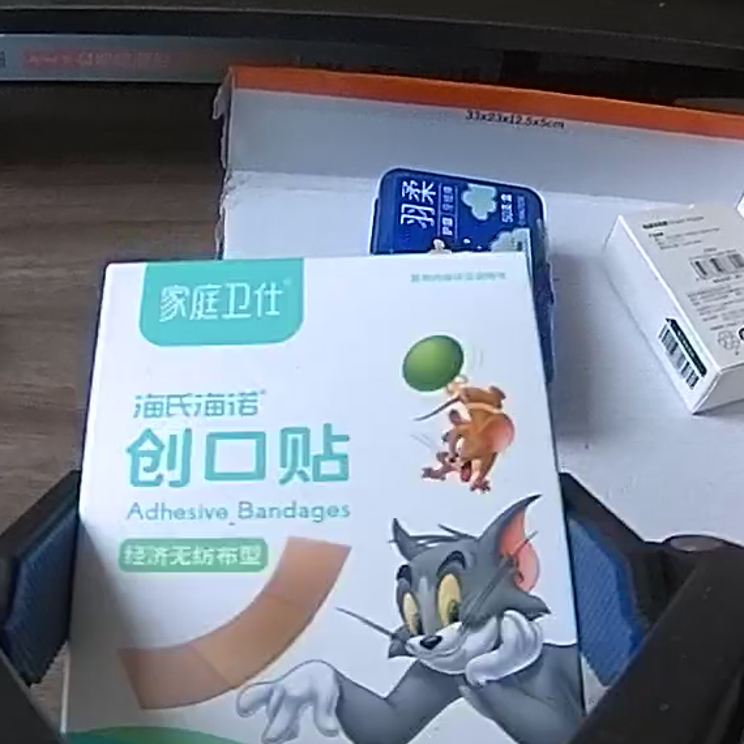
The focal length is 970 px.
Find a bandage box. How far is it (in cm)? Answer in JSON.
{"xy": [328, 504], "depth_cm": 12.7}
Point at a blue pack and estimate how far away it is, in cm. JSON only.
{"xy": [465, 217], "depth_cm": 32.7}
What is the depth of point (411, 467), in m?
0.13
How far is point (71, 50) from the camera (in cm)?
39.4
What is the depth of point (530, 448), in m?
0.13
